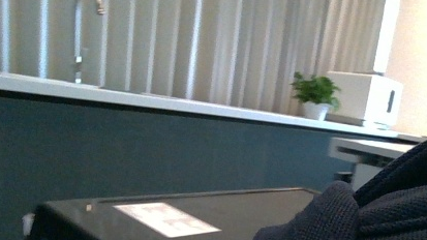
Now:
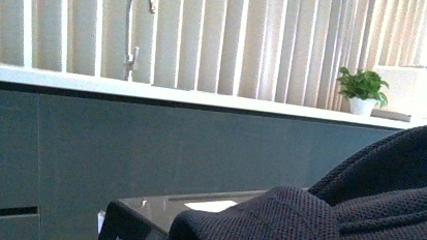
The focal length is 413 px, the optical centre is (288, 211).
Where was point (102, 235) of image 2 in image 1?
[30, 237]
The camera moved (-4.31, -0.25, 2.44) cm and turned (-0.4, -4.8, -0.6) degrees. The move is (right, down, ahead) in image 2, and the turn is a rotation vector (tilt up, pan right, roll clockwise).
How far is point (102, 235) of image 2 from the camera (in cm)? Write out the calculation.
Same point in image 1: (30, 237)
Lens distortion: small
Corrected for the turn = (30, 237) rotated by (0.4, 4.8, 0.6) degrees = (76, 231)
Parallax in x = 76 - 102 = -26 px
Pixels from centre = 76 - 288 = -212 px
Depth = (focal length * move right - pixels from centre * move ahead) / parallax = (413 * (-4.31) - (-212) * 2.44) / (-26) = (-1780.03 - (-517.28)) / (-26) = -1262.75 / (-26) = 48.6 cm
